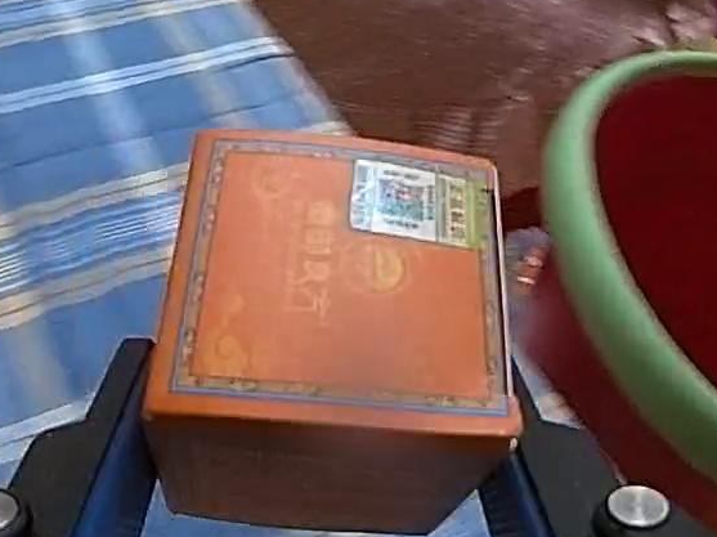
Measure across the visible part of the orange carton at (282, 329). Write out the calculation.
Real span ≈ 4.2 cm
Opposite edges: (161, 321), (506, 344)
Span in pixels = √((506 − 161)² + (344 − 321)²) = 346 px
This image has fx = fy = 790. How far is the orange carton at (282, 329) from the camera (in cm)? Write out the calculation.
Distance = focal length × real span ÷ span in pixels = 790 × 4.2 ÷ 346 = 9.6 cm
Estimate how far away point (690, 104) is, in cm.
39.7
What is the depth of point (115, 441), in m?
0.09
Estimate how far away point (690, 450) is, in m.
0.25
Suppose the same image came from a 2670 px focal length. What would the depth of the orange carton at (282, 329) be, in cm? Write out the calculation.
Distance = focal length × real span ÷ span in pixels = 2670 × 4.2 ÷ 346 = 32.4 cm
